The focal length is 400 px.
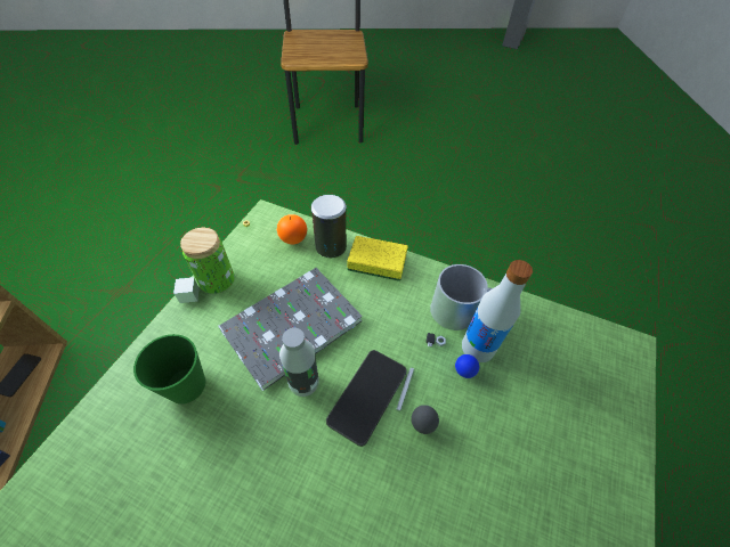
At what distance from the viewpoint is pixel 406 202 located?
210.4 cm

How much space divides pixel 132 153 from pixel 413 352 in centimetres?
225.5

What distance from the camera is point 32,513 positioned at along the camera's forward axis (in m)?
0.557

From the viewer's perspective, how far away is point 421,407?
62.3 centimetres

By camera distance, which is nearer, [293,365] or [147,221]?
[293,365]

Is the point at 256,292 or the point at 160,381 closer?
the point at 160,381

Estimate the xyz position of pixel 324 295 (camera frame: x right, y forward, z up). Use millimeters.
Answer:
(-77, 766, -42)

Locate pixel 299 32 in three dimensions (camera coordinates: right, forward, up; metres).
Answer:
(-0.363, 2.237, 1.333)

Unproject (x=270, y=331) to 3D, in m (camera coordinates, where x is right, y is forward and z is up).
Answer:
(-0.167, 0.717, -0.102)

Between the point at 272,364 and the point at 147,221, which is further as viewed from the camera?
the point at 147,221

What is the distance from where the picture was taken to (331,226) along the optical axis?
30.11 inches

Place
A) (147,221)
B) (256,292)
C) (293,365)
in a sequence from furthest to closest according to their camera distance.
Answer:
1. (147,221)
2. (256,292)
3. (293,365)

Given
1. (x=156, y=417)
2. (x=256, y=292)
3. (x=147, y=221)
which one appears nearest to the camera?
(x=156, y=417)

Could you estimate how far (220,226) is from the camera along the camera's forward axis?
1.966 m

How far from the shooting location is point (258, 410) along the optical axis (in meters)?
0.650

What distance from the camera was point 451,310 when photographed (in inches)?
27.70

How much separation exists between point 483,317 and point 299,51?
1986mm

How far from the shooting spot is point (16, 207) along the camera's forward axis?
2.003 m

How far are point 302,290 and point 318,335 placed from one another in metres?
0.104

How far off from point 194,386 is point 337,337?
0.245m

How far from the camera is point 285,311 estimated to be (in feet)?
2.436

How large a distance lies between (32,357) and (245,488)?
4.621 feet

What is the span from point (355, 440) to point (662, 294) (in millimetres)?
1778
